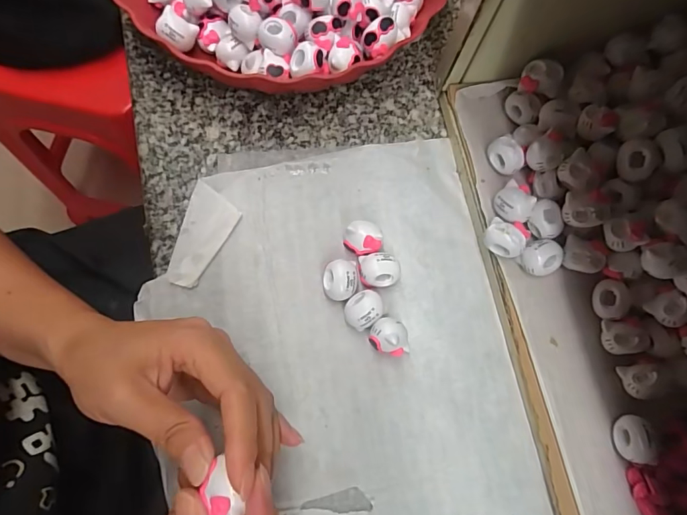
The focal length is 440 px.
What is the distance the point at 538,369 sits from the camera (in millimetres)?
267

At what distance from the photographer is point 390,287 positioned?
0.289 metres

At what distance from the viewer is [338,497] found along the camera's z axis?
25.7 cm

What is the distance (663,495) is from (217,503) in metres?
0.246

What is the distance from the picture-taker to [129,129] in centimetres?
63.7

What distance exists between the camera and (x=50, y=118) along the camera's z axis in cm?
64.0

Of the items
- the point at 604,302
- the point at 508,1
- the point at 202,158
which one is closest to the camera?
the point at 508,1

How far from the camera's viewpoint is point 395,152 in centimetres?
30.3

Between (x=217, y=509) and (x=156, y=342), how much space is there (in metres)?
0.075

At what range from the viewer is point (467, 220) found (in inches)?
11.93

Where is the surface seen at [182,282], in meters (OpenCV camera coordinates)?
(-0.104, 0.016, 0.281)

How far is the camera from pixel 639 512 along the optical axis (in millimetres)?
250

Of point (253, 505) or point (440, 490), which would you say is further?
point (440, 490)

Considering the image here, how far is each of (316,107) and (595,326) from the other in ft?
0.789

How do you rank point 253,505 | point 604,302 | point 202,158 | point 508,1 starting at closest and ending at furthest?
point 253,505 < point 508,1 < point 604,302 < point 202,158

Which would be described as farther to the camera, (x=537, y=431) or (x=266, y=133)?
(x=266, y=133)

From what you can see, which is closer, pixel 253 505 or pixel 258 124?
pixel 253 505

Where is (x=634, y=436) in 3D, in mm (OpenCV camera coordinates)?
(166, 102, 249)

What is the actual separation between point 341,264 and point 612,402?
0.606 feet

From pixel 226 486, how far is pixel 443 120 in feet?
0.896

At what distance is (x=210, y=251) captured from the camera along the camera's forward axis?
285mm

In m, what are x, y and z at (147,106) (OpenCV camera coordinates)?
(-0.142, -0.110, 0.317)

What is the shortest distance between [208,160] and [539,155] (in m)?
0.220
